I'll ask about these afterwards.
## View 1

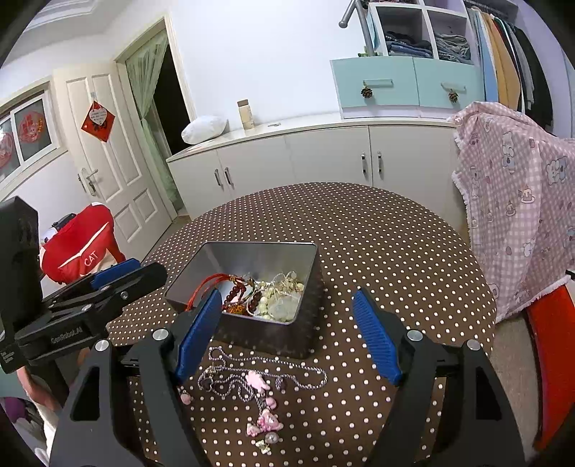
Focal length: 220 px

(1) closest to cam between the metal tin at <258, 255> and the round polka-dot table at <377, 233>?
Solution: Should be the metal tin.
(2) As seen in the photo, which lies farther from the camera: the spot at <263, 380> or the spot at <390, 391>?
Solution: My answer is the spot at <263, 380>.
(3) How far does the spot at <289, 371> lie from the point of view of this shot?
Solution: Depth: 176mm.
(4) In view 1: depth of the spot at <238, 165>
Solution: Maybe 1066mm.
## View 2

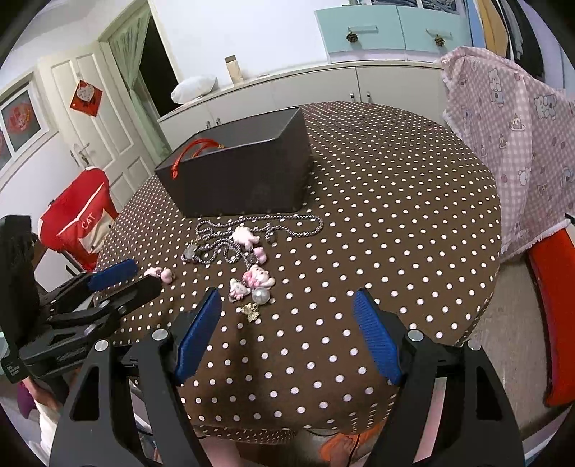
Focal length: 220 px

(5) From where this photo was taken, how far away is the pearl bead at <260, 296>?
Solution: Estimated at 133mm.
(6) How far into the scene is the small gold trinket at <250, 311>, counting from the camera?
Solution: Somewhere near 132mm.
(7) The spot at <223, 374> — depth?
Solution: That's 107mm.
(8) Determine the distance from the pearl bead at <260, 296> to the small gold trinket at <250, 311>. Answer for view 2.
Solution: Around 12mm, point to point.
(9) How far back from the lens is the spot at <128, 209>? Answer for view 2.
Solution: About 321mm from the camera.
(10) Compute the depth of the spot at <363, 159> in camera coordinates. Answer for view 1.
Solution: The camera is 877mm from the spot at <363, 159>.
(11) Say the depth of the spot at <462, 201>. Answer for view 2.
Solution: Maybe 145mm.
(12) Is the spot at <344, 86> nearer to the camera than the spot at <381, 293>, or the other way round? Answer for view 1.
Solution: The spot at <381, 293> is in front.
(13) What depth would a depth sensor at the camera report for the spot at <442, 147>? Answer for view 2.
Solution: It's 204mm away.
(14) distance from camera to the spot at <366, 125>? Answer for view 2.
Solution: 293mm, roughly.
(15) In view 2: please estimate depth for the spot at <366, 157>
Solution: Depth: 226mm.
